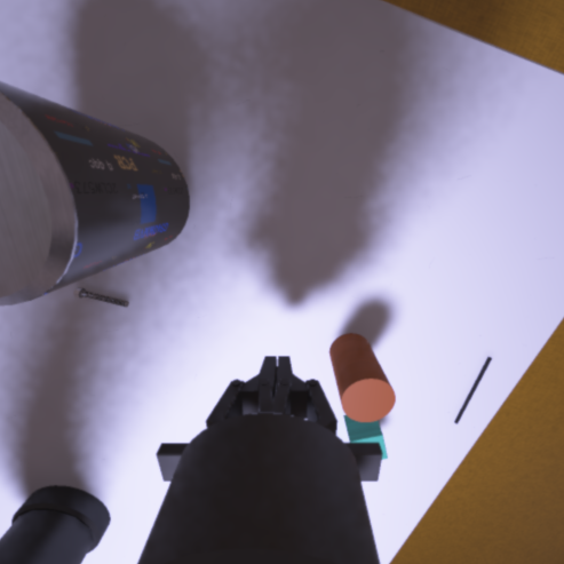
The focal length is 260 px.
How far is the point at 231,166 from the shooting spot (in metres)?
0.18

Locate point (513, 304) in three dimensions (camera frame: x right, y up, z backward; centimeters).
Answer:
(18.4, -1.9, -20.3)

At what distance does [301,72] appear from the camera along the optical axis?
0.16 metres

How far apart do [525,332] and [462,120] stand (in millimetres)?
174

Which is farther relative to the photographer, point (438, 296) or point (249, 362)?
point (249, 362)

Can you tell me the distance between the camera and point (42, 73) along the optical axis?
0.550 ft

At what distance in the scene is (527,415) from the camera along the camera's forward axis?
1.05 metres

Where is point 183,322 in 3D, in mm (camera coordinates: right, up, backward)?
(-80, -33, -217)

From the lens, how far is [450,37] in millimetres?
154

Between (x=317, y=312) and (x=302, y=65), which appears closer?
(x=302, y=65)

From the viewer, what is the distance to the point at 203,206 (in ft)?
0.62

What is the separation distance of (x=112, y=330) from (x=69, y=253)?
15.6cm

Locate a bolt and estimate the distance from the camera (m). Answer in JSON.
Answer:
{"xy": [85, 293], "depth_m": 0.206}

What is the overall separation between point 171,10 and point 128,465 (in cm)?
37.1

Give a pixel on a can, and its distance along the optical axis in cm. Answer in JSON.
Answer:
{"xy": [61, 195], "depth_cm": 8.4}

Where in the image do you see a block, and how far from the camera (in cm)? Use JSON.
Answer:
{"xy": [365, 433], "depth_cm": 21.8}

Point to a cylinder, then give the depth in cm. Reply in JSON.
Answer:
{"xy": [360, 379], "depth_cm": 16.2}

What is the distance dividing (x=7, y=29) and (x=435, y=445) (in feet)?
1.46

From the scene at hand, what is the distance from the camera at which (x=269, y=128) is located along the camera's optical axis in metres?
0.17

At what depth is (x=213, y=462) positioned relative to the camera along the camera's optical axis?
7.8 centimetres
